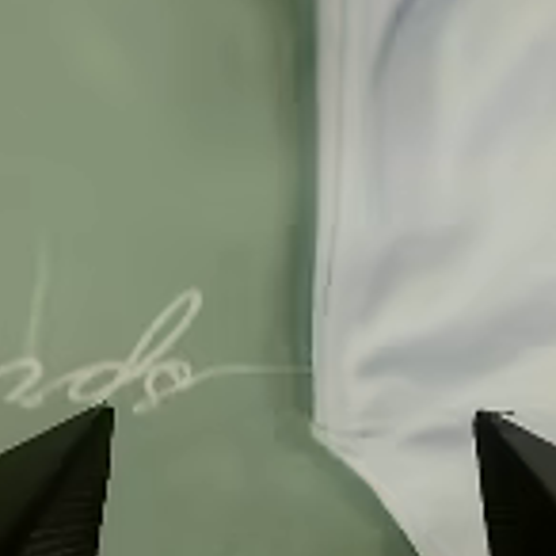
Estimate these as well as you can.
More than 16 cm between the camera and the spot at (x=401, y=550)? (yes/no)
yes
Is the spot at (x=78, y=215) less than 32 cm out from the lens? (yes/no)
yes
What distance is the spot at (x=367, y=546) from the camera at, in centimeters?
32.6
